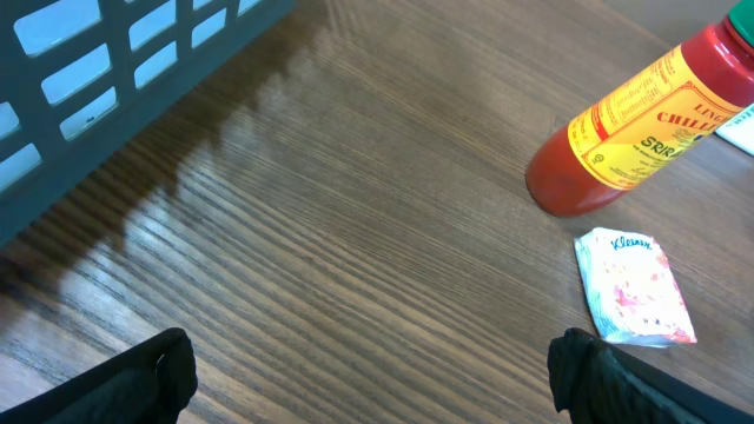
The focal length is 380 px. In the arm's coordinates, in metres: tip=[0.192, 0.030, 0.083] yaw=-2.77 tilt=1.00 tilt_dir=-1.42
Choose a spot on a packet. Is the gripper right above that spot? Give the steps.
Packet: pixel (637, 306)
Spot straight below the gripper: (307, 382)
Gap right in the image ≈ 0.195 m
Gap up in the image ≈ 0.047 m
Image right, in the arm's axes = (cos(yaw), sin(yaw)) = (cos(-2.77), sin(-2.77)) = (-0.932, -0.363)
Image up, in the arm's axes = (-sin(yaw), cos(yaw)) = (0.363, -0.932)
Move = gap right * image right + gap up * image up = 0.195 * (-0.932, -0.363) + 0.047 * (0.363, -0.932) = (-0.165, -0.115) m
Goal = tip + move = (0.192, 0.030) + (-0.165, -0.115) = (0.027, -0.085) m
Length of the move = sqrt((-0.165)^2 + (-0.115)^2) = 0.201 m
Lined up (within 0.02 m)? 0.201 >= 0.02, so no
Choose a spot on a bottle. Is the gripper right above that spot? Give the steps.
Bottle: pixel (666, 110)
Spot straight below the gripper: (307, 382)
Gap right in the image ≈ 0.160 m
Gap up in the image ≈ 0.130 m
Image right, in the arm's axes = (cos(yaw), sin(yaw)) = (cos(-2.77), sin(-2.77)) = (-0.932, -0.363)
Image up, in the arm's axes = (-sin(yaw), cos(yaw)) = (0.363, -0.932)
Move = gap right * image right + gap up * image up = 0.160 * (-0.932, -0.363) + 0.130 * (0.363, -0.932) = (-0.102, -0.179) m
Goal = tip + move = (0.192, 0.030) + (-0.102, -0.179) = (0.090, -0.149) m
Length of the move = sqrt((-0.102)^2 + (-0.179)^2) = 0.206 m
Lined up (within 0.02 m)? 0.206 >= 0.02, so no
